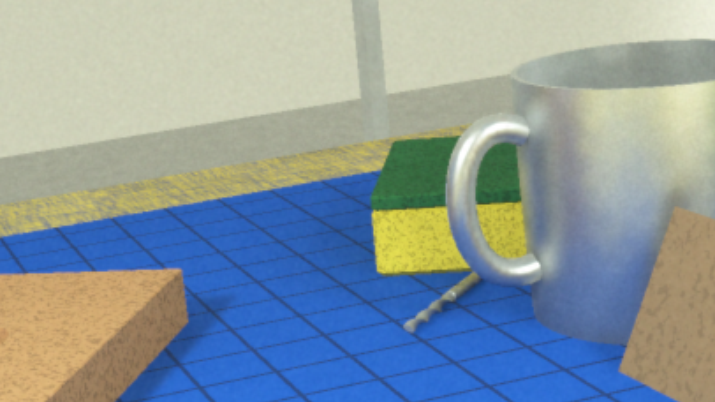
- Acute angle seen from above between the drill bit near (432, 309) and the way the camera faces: 28°
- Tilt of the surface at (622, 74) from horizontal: 90°
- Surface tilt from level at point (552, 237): 88°
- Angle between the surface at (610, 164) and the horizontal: 89°
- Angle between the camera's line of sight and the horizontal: 14°
